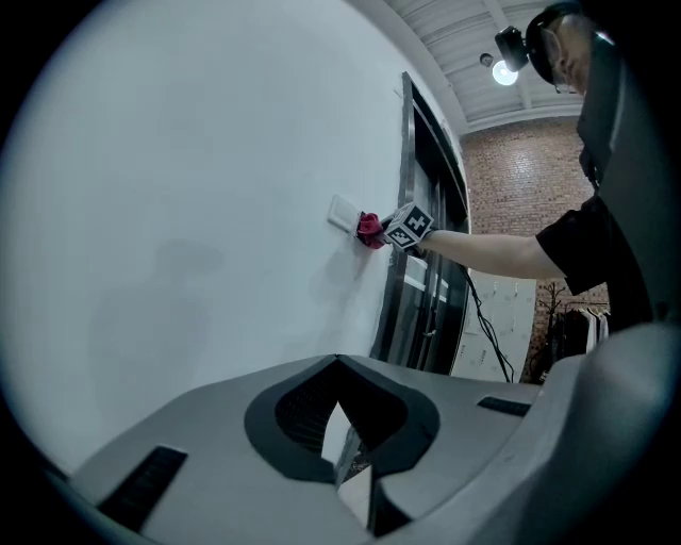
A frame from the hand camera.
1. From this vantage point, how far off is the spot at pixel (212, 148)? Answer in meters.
0.216 m
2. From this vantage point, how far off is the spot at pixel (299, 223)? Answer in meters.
0.350 m
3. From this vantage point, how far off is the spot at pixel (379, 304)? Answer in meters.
0.552 m
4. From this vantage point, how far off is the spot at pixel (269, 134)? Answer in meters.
0.286 m
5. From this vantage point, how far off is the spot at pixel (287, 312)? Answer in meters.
0.335 m
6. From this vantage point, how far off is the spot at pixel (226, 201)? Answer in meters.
0.249 m
